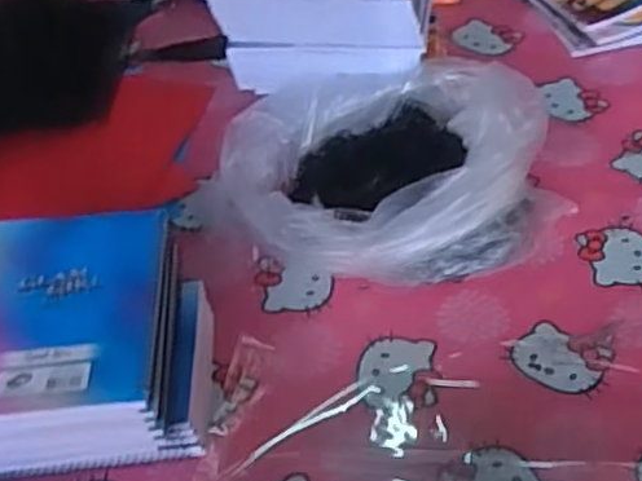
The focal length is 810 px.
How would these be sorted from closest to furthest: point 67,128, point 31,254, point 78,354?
point 78,354 → point 31,254 → point 67,128

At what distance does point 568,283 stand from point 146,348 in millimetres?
396

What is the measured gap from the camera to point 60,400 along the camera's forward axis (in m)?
0.590

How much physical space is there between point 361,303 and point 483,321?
0.388ft

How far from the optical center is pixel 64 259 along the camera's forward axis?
0.690m

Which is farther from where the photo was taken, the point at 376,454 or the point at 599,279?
the point at 599,279

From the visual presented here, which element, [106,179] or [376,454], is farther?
[106,179]

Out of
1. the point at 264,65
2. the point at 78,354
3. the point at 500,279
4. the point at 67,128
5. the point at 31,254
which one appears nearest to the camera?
the point at 78,354

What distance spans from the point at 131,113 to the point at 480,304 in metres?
0.516

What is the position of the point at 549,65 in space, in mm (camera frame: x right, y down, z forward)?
(286, -215, 1025)

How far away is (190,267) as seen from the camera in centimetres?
83.7

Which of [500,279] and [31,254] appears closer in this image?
[31,254]

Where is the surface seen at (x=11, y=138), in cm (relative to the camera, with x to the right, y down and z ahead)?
(-34.5, -10.7, 101.5)

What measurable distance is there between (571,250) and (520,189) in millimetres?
84

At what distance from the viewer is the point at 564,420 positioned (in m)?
0.653

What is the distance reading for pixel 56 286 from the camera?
67.2 centimetres

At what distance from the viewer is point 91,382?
1.955 ft

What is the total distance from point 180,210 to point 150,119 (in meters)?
0.180

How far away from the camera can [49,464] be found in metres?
0.619

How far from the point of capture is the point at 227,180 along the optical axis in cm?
85.4

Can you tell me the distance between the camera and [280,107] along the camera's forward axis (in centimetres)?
89.4

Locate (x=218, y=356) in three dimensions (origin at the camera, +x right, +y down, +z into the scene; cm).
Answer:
(-9.2, 10.8, 75.5)

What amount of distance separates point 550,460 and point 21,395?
0.401m
